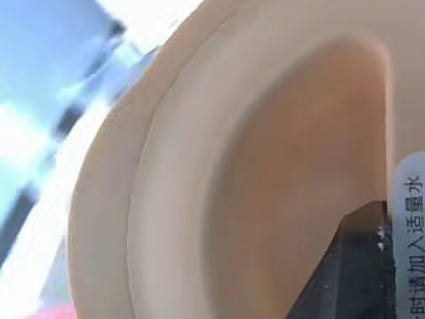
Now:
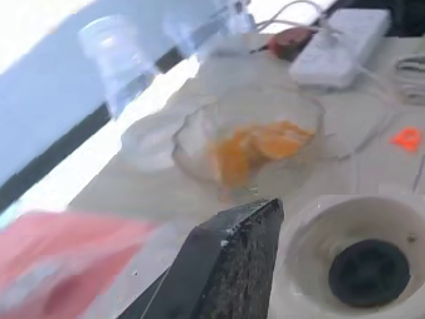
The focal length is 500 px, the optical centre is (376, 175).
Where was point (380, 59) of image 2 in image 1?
hidden
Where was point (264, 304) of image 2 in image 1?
on the gripper
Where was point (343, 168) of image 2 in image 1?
hidden
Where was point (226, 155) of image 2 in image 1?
hidden
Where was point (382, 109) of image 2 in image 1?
hidden
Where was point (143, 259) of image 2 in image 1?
out of view
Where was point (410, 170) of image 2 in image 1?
hidden
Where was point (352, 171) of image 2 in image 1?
hidden
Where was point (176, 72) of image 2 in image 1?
[83, 129]
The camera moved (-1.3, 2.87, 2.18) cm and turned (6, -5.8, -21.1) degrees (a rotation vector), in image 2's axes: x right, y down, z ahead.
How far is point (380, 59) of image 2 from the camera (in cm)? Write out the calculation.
Same point in image 1: hidden, so can't triangulate
Depth by eye ≈ 69.3 cm
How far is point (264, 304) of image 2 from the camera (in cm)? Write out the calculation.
Same point in image 1: it moves with the camera, so can't triangulate
Depth by eye ≈ 9.2 cm
